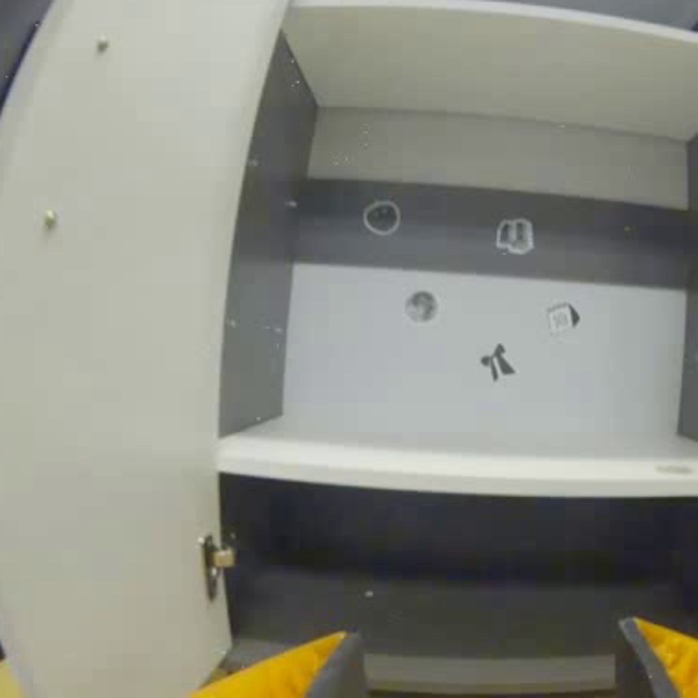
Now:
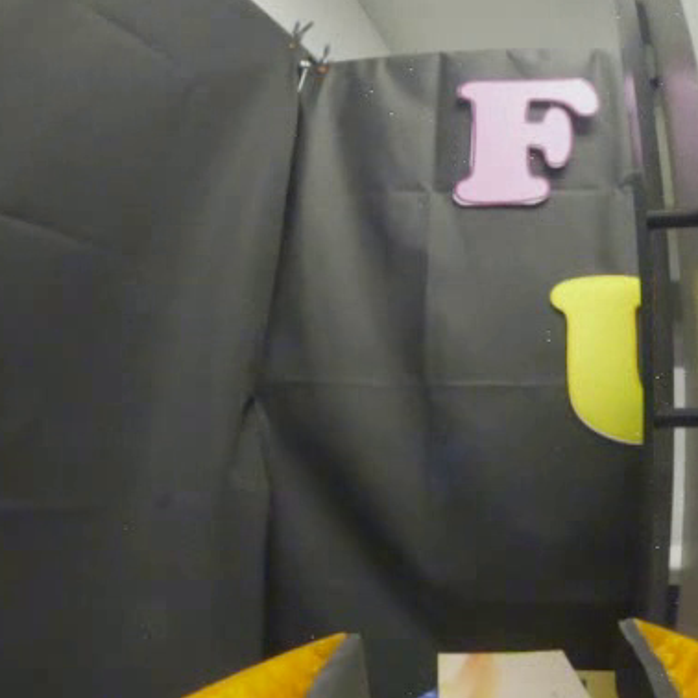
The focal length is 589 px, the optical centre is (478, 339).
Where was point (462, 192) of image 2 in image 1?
hidden
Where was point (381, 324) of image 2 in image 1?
hidden
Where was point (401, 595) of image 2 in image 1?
hidden
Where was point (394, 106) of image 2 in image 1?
hidden
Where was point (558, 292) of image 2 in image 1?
hidden
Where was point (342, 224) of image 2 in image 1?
hidden
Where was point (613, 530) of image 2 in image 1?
hidden
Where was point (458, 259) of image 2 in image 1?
hidden
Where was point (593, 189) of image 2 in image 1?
hidden
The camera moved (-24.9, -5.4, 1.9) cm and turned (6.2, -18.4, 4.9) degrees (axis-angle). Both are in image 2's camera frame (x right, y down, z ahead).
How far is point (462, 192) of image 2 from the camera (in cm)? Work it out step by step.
In image 1: hidden, so can't triangulate
Depth by eye ≈ 107.4 cm
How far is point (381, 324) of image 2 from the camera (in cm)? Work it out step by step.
In image 1: hidden, so can't triangulate
Depth by eye ≈ 104.5 cm
